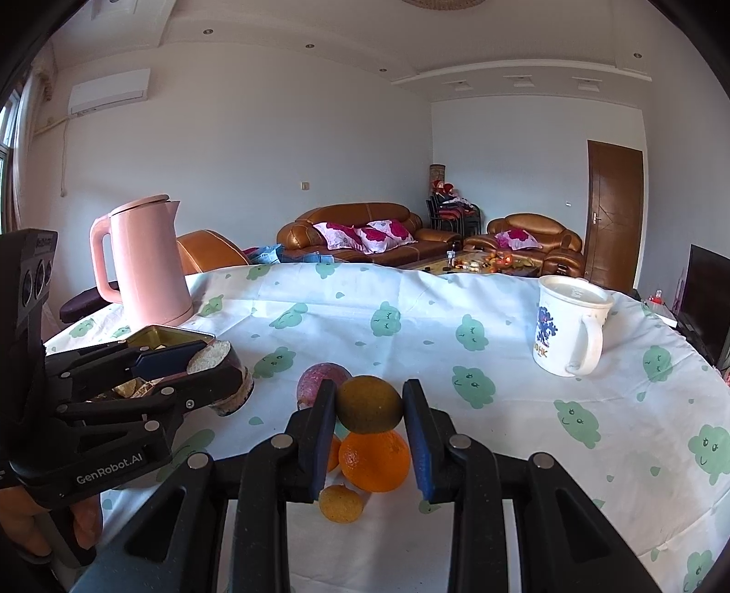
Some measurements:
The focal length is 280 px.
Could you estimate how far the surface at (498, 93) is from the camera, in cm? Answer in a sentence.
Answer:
The estimated depth of the surface at (498, 93) from the camera is 313.8 cm.
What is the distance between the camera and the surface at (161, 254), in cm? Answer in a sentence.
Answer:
In camera coordinates, the surface at (161, 254) has a depth of 38.0 cm.
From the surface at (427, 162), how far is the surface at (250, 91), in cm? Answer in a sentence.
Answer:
The vector from the surface at (427, 162) to the surface at (250, 91) has a length of 304.2 cm.
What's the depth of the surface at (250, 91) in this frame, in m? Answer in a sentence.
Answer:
The estimated depth of the surface at (250, 91) from the camera is 2.124 m.
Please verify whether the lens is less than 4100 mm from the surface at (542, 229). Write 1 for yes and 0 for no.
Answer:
1
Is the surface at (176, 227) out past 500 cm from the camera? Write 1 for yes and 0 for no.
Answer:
0
